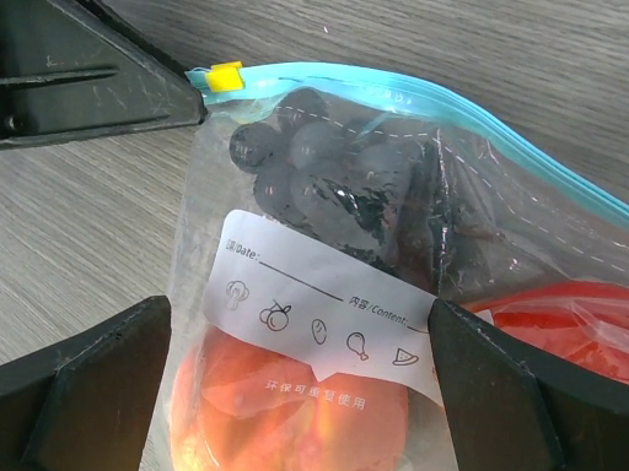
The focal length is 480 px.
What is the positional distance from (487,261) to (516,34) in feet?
0.265

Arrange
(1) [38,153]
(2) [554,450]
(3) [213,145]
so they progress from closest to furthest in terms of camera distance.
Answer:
(2) [554,450] < (3) [213,145] < (1) [38,153]

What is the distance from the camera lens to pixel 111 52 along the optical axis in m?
0.175

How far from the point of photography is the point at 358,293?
13.4cm

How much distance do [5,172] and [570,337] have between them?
0.328m

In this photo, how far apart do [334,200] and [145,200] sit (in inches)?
5.68

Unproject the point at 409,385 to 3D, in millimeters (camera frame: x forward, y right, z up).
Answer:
(137, 27, -43)

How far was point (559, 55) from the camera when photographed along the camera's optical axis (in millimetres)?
166

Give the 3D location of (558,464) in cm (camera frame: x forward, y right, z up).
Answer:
(7.3, 3.8, -3.5)

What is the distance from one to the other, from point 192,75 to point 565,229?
0.502 feet

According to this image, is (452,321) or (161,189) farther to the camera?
(161,189)

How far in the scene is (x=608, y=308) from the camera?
0.151m

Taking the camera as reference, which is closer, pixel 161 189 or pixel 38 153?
pixel 161 189

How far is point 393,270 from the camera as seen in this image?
14.4 cm

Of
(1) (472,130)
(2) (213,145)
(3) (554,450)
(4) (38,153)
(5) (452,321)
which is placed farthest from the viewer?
(4) (38,153)

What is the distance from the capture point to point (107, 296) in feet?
0.869

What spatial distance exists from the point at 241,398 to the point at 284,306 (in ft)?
0.094

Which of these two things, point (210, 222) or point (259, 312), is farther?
point (210, 222)

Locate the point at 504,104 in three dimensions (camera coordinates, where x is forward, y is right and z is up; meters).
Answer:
(0.174, 0.068, 0.047)

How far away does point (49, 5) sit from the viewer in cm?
17.0

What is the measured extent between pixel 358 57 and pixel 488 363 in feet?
0.462

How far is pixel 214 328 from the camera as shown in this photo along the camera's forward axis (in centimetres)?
13.8

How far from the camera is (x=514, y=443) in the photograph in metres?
0.089
